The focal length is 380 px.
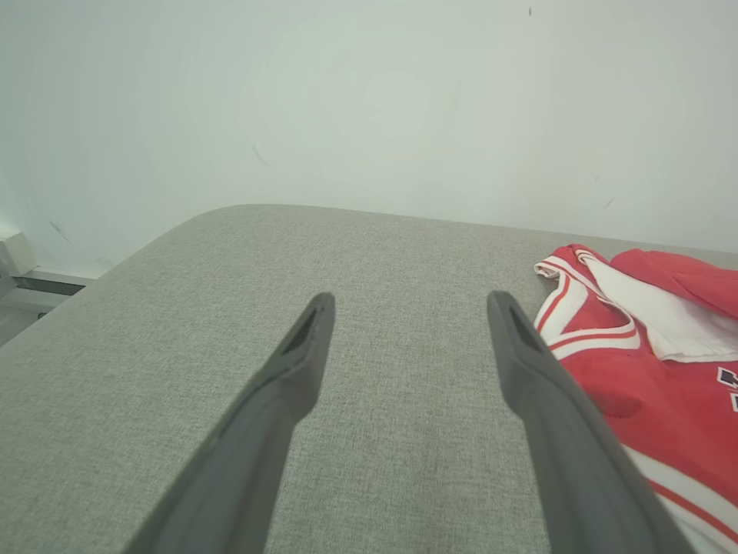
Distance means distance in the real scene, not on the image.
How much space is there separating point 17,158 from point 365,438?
91.5 cm

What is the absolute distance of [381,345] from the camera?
259 millimetres

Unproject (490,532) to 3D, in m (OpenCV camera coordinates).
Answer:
(0.056, 0.120, 0.163)

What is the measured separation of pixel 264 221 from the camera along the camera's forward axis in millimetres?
458

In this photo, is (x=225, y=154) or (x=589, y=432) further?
(x=225, y=154)

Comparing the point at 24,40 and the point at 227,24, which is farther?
the point at 24,40

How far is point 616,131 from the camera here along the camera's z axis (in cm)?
52.2

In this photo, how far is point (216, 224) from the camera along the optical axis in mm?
459

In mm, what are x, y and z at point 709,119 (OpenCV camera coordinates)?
(490, -230, 487)

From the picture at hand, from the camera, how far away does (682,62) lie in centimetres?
46.6

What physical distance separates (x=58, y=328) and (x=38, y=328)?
0.063ft

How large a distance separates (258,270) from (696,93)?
627mm

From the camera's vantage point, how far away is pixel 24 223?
2.700ft

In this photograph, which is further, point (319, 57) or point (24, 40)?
point (24, 40)

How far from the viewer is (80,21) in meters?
0.609

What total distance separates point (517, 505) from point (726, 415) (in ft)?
0.462

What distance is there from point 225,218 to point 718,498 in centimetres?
49.7

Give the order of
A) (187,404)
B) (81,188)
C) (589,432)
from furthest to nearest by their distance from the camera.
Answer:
(81,188)
(187,404)
(589,432)

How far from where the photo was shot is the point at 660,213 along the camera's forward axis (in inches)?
22.02

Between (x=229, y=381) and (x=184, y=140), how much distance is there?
0.561 metres

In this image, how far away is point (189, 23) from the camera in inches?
22.77

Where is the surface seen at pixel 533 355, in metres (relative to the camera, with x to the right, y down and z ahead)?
(0.038, 0.018, 0.081)

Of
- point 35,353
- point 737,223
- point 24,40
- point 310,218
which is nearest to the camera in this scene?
point 35,353
